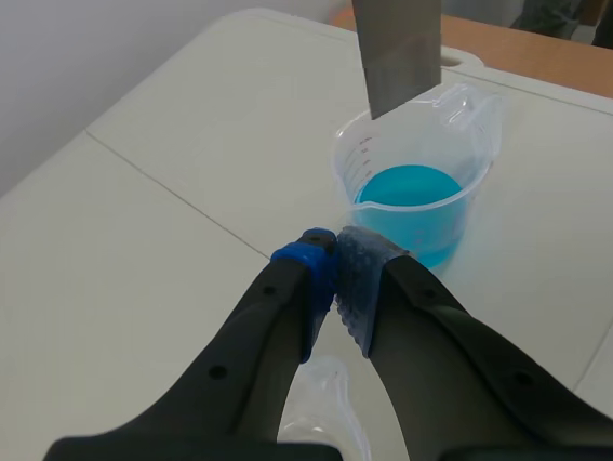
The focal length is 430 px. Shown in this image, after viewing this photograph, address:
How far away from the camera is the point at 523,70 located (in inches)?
26.25

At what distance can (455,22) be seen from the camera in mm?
768

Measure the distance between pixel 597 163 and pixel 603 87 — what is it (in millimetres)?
405

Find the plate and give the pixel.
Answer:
(394, 29)

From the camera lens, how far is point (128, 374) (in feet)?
1.004

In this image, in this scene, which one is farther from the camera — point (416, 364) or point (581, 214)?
point (581, 214)

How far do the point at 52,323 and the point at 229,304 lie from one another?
157mm

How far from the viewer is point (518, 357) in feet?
0.205

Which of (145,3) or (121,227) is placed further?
(145,3)

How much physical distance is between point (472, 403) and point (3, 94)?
64.8 cm

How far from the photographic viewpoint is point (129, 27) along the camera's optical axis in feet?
1.995

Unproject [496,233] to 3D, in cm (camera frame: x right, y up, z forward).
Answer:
(13.4, -0.2, 30.2)

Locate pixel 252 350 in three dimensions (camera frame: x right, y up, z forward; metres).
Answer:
(-0.008, -0.018, 0.065)

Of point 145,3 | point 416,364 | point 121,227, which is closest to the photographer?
point 416,364

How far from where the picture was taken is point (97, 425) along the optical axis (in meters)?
0.289

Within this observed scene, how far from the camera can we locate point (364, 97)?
409 mm

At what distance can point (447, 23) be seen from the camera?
0.772 metres

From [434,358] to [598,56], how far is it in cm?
76.9
